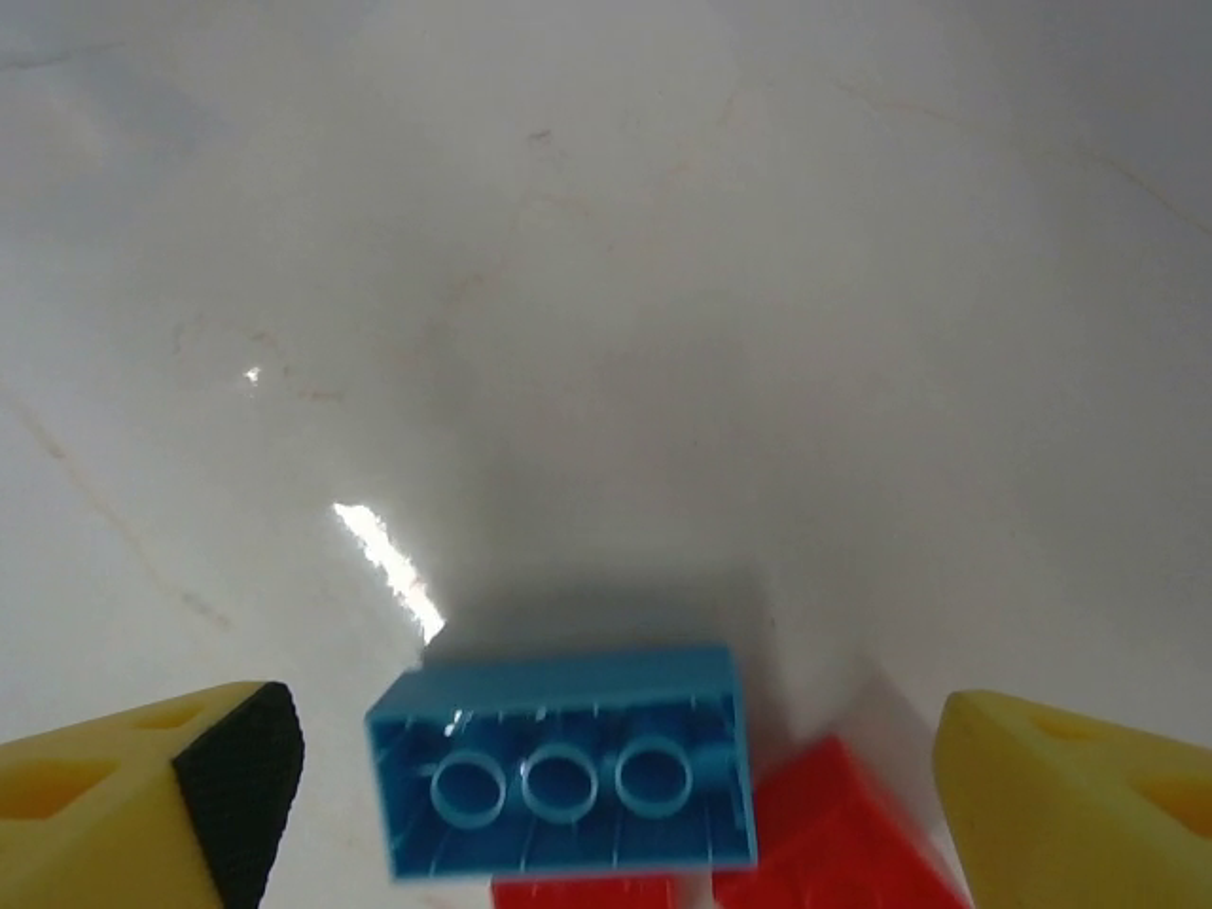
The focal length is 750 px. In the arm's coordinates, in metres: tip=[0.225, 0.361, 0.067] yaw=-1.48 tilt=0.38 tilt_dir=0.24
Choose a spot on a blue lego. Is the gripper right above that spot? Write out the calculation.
Blue lego: at (570, 760)
Going straight down, the gripper lands at: (627, 606)
Gap right in the image ≈ -0.009 m
Gap up in the image ≈ -0.022 m
Image right, in the arm's axes = (cos(yaw), sin(yaw)) = (cos(-1.48), sin(-1.48)) = (0.091, -0.996)
Image up, in the arm's axes = (-sin(yaw), cos(yaw)) = (0.996, 0.091)
Move = gap right × image right + gap up × image up = -0.009 × (0.091, -0.996) + (-0.022) × (0.996, 0.091) = (-0.023, 0.007) m
New position = tip + move = (0.225, 0.361) + (-0.023, 0.007) = (0.202, 0.368) m
Distance to move = √((-0.023)² + 0.007²) = 0.024 m
Lined up (within 0.02 m)? 0.024 ≥ 0.02, so no
